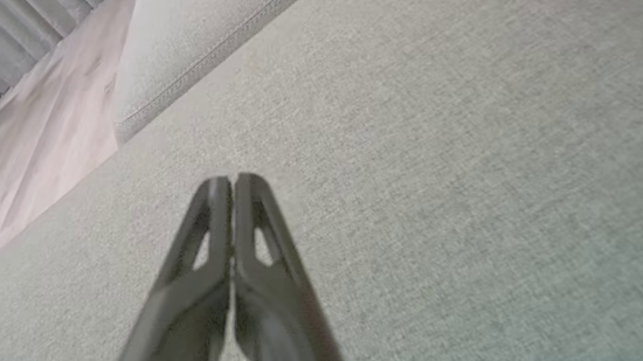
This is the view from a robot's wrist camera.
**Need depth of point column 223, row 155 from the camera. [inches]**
12.3

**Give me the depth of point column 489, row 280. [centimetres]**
18.1

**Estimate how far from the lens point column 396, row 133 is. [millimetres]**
240

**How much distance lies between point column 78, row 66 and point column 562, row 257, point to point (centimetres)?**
284.8

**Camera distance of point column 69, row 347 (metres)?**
0.285

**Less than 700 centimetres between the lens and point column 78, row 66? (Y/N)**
Y

